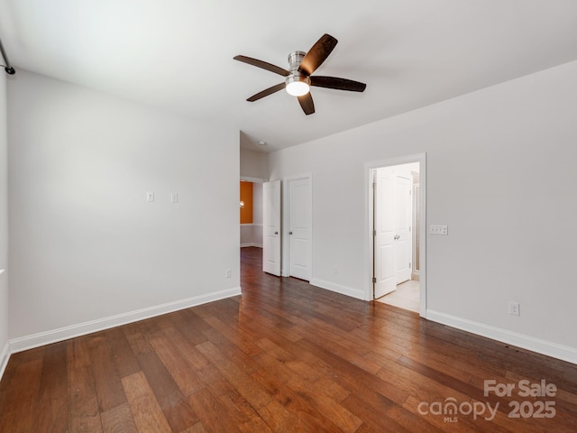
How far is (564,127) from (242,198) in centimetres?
870

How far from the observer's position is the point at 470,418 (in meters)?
1.62

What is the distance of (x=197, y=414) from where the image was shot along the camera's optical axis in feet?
5.42

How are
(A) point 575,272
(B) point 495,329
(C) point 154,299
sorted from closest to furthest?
(A) point 575,272 < (B) point 495,329 < (C) point 154,299

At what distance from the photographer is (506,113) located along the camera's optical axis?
100 inches

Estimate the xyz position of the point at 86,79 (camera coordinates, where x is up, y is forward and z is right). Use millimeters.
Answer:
(1453, 2557, -2153)

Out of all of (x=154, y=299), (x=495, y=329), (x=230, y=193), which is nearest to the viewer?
(x=495, y=329)

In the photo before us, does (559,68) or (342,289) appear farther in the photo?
(342,289)

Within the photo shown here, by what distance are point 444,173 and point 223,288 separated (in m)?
3.54

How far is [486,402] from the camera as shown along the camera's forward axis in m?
1.75

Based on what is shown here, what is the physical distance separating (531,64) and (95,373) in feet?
15.8

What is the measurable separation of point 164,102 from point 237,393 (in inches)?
129

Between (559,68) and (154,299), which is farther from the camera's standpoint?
(154,299)

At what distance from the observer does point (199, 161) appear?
3.61 metres

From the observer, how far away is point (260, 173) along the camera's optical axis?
5453 millimetres

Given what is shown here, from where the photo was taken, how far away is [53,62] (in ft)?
7.47

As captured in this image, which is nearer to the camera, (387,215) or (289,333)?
(289,333)

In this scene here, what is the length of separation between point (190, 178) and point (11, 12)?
2095 millimetres

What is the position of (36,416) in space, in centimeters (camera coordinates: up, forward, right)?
(-136, 164, -172)

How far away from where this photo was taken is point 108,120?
287 cm

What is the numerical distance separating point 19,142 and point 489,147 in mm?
4903

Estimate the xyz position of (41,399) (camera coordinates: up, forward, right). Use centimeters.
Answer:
(-136, 179, -184)

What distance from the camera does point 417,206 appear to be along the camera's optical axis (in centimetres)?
509
